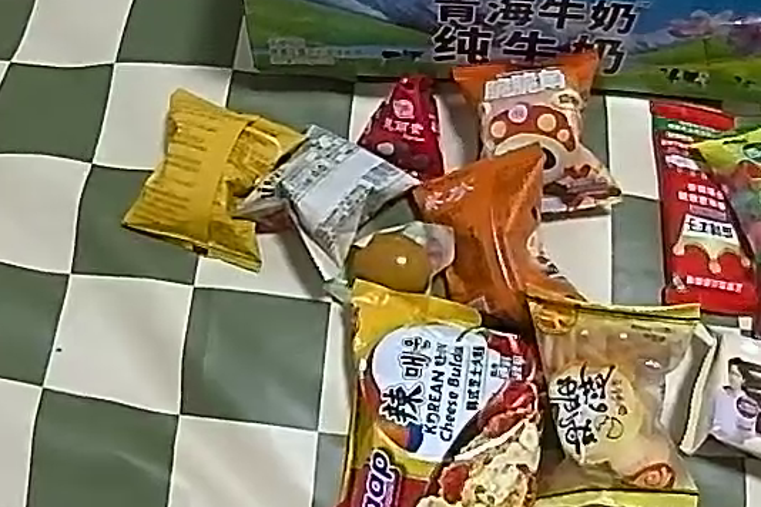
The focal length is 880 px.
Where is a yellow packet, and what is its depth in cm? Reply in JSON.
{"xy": [213, 154], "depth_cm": 42.7}
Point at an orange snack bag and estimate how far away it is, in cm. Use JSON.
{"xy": [489, 200], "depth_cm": 41.4}
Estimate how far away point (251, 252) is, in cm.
43.6
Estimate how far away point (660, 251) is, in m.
0.428
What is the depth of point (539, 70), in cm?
42.5
